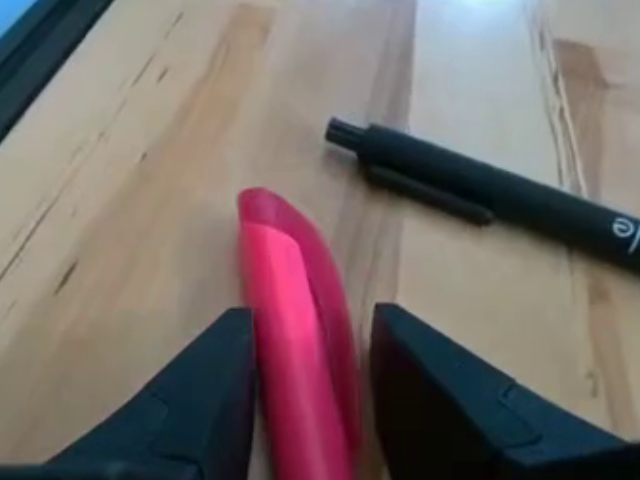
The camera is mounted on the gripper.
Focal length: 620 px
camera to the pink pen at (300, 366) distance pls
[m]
Roughly 0.098 m.
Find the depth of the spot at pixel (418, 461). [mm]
Looks like 82 mm.
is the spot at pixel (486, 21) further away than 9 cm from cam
yes
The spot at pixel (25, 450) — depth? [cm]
The spot at pixel (25, 450) sits about 9.0 cm away.
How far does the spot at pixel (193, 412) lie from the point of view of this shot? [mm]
Estimated at 67 mm.
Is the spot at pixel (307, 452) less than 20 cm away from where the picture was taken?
yes
